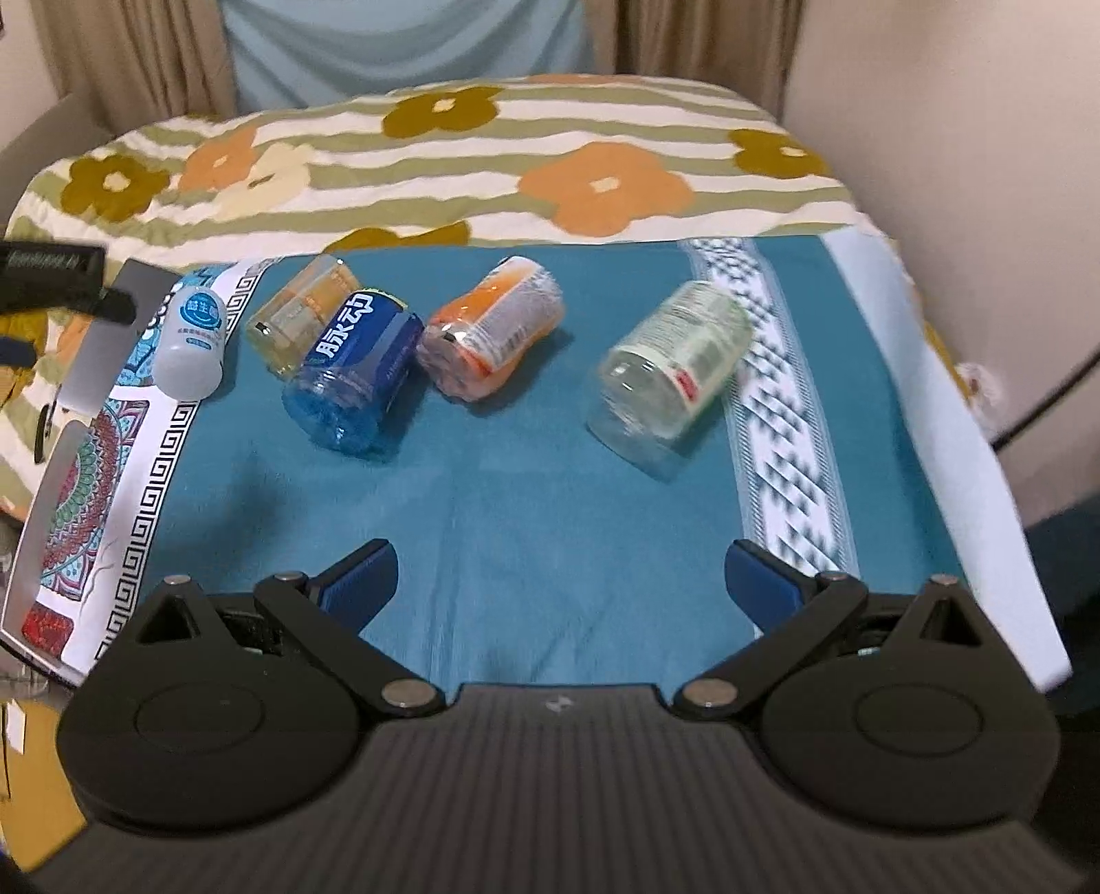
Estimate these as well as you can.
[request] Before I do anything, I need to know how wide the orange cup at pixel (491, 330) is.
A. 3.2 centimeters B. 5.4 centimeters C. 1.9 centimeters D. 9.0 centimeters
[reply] B. 5.4 centimeters
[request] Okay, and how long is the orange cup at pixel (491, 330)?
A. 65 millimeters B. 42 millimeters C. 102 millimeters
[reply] C. 102 millimeters
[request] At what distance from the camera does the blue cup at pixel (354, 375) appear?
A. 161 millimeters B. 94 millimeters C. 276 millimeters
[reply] C. 276 millimeters
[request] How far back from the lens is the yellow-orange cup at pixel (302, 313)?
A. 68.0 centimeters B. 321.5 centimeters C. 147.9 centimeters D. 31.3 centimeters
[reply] D. 31.3 centimeters
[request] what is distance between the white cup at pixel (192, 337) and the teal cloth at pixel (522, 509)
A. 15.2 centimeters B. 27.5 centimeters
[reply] B. 27.5 centimeters
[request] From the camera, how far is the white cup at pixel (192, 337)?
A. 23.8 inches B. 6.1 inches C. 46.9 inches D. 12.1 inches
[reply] D. 12.1 inches
